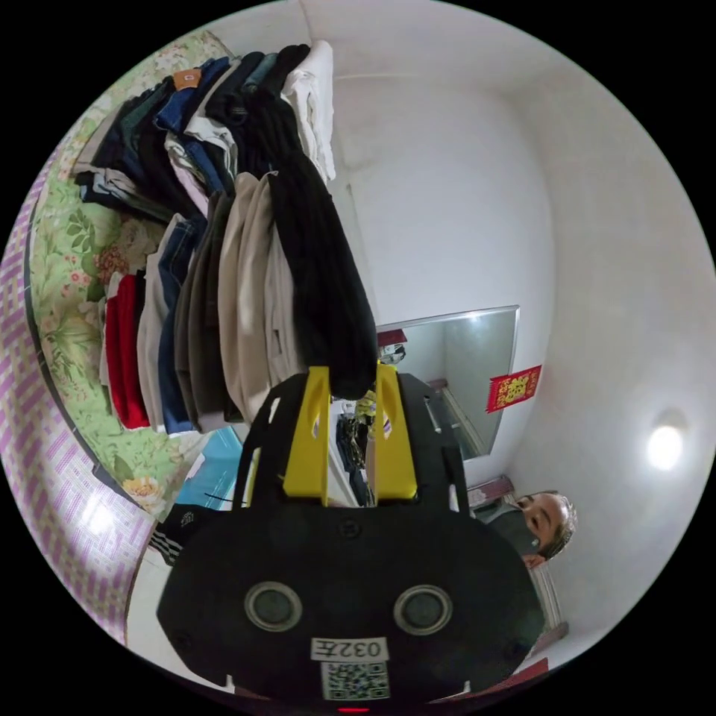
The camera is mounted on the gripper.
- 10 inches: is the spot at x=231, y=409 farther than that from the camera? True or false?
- false
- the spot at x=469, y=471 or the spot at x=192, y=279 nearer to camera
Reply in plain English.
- The closer one is the spot at x=192, y=279.
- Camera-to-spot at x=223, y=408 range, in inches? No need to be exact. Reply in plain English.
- The depth is 7 inches.
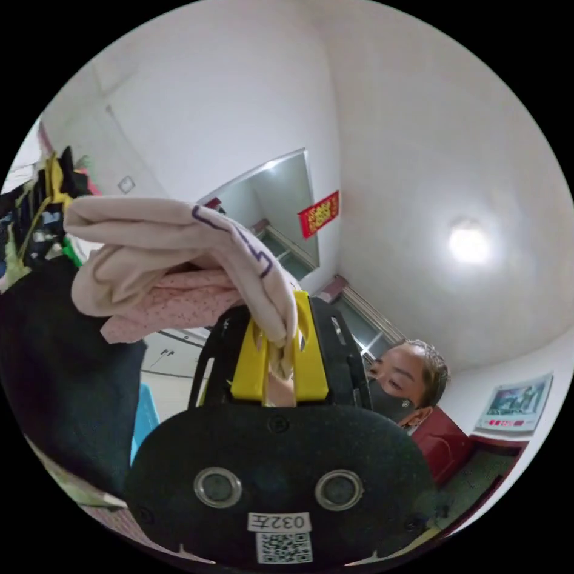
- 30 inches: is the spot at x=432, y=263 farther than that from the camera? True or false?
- true
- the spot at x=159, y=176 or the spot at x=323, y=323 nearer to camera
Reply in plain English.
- The closer one is the spot at x=323, y=323.
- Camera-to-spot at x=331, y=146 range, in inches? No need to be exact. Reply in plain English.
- The depth is 53 inches.
